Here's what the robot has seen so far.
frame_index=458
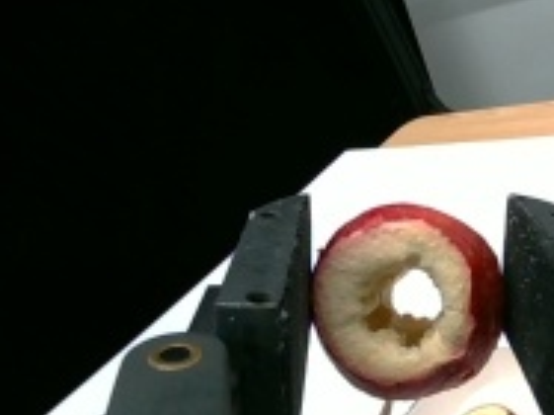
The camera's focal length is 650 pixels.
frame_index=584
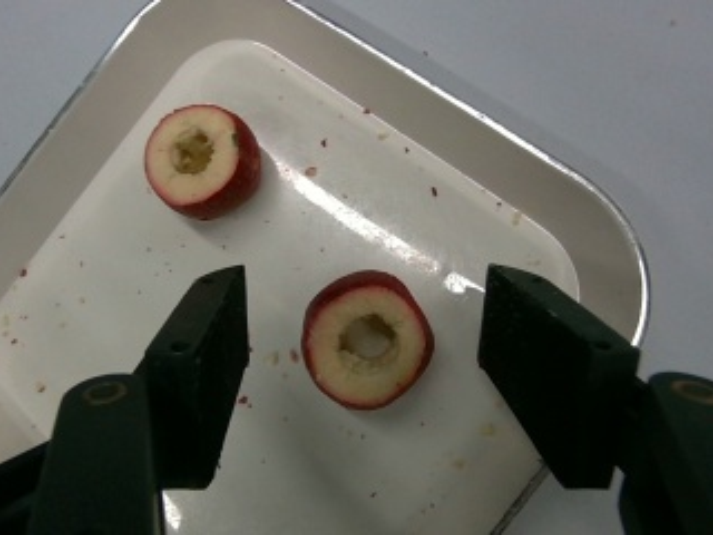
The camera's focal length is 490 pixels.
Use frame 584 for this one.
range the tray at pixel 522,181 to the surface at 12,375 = 0.5 feet
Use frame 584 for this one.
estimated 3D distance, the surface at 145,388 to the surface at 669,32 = 0.5 feet
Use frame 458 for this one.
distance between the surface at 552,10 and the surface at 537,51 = 0.4 feet
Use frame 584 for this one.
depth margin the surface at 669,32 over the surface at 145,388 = 0.2 feet
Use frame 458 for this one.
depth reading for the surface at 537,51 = 5.1 feet
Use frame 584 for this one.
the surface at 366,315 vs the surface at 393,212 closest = the surface at 366,315
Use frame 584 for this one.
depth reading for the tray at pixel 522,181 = 0.4 feet
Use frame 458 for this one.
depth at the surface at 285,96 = 5.1 feet
